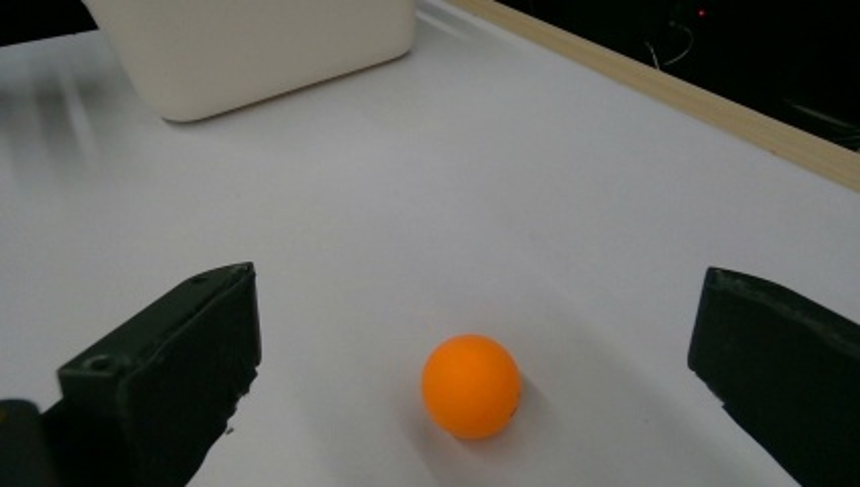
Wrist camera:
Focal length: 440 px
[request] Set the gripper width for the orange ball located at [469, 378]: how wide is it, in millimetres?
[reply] roughly 37 mm
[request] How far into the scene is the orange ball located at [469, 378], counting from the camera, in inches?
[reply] About 6.4 in from the camera.
